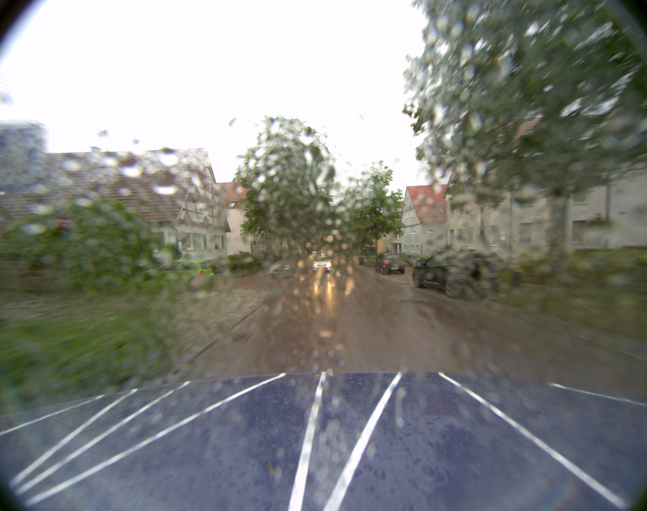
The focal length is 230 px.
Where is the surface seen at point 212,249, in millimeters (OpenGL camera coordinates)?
(-10178, 757, -20658)

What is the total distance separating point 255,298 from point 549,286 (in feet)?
29.9

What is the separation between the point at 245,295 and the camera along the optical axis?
1008 centimetres

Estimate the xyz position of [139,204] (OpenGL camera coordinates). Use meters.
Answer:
(-12.91, 3.75, -15.83)

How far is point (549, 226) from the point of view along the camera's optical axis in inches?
219

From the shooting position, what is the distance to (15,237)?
8.94 meters

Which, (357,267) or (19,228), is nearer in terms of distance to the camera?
(19,228)

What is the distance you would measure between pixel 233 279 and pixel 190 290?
5146mm

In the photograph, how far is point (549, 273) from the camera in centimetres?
562

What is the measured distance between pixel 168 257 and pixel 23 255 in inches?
251

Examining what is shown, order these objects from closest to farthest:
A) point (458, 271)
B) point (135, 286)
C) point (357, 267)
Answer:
point (458, 271), point (135, 286), point (357, 267)

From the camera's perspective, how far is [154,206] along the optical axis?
51.4 feet

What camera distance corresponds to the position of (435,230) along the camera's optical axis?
1157 inches

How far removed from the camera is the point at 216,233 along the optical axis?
2160cm

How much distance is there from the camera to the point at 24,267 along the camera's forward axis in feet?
29.3

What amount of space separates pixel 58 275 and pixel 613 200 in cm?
2339

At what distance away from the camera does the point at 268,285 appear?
13.4 m

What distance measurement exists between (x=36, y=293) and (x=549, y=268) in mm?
17304

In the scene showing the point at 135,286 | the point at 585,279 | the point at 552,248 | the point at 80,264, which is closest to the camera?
the point at 552,248

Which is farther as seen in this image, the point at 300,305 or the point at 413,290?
the point at 413,290

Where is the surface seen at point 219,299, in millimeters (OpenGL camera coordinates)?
(-4359, -1719, -9428)

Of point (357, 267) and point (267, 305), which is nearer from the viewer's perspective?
point (267, 305)

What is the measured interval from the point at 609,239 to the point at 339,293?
1226 cm
